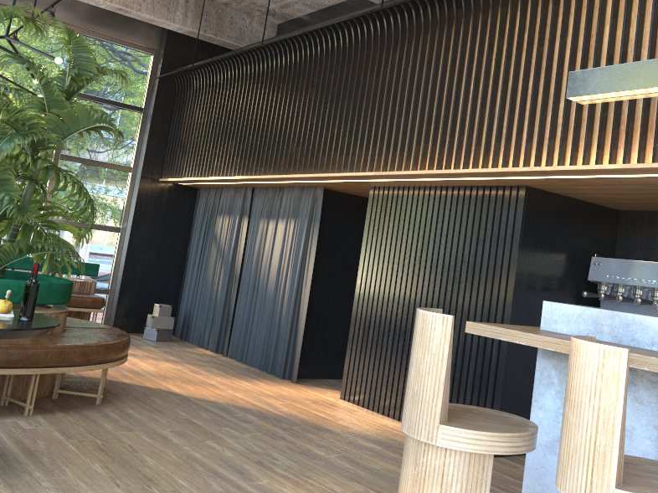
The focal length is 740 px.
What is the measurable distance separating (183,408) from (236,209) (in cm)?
376

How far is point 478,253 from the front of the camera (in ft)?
19.3

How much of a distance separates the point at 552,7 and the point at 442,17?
1209 mm

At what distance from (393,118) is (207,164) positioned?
11.9 ft

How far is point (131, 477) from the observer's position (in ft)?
13.9

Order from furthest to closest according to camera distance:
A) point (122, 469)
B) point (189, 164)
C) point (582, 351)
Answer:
point (189, 164) > point (122, 469) > point (582, 351)

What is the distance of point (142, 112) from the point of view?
10.4 metres

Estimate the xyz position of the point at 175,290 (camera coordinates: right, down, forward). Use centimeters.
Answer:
(-205, 58, 1062)

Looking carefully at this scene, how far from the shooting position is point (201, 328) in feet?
32.2

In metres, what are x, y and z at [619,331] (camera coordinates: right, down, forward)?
(1.39, 0.41, 3.45)

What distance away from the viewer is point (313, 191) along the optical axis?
7.98 meters

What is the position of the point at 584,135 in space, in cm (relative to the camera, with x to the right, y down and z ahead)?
(163, -71, 455)

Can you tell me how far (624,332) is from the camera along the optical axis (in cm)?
342

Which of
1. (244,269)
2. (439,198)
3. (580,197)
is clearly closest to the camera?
(580,197)

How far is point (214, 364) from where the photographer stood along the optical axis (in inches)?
333

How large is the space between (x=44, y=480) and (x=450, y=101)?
11.9 ft

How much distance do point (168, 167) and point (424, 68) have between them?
5190 millimetres

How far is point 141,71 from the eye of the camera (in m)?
10.4

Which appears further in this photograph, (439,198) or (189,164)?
(189,164)

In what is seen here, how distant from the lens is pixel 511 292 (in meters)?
5.53

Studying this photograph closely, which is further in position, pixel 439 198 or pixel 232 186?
pixel 232 186

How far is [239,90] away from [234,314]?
2.63m

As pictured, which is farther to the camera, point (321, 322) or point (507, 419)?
point (321, 322)
